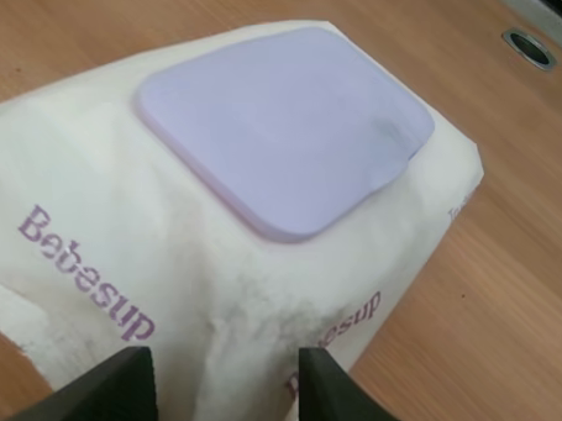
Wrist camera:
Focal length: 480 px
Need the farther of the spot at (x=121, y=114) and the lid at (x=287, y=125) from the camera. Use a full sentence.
As for the spot at (x=121, y=114) and the lid at (x=287, y=125), the farther away is the lid at (x=287, y=125).
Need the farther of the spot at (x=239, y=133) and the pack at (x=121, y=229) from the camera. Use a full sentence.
As for the spot at (x=239, y=133) and the pack at (x=121, y=229), the farther away is the spot at (x=239, y=133).
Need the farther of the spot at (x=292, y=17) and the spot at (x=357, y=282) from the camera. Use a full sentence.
As for the spot at (x=292, y=17) and the spot at (x=357, y=282), the farther away is the spot at (x=292, y=17).
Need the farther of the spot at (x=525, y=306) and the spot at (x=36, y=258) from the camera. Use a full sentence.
As for the spot at (x=525, y=306) and the spot at (x=36, y=258), the farther away is the spot at (x=525, y=306).
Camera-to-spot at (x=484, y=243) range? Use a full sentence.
Measured from the camera, the spot at (x=484, y=243) is 297mm away.
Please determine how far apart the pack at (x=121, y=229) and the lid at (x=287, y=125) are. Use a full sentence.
The distance from the pack at (x=121, y=229) to the lid at (x=287, y=125) is 64mm.
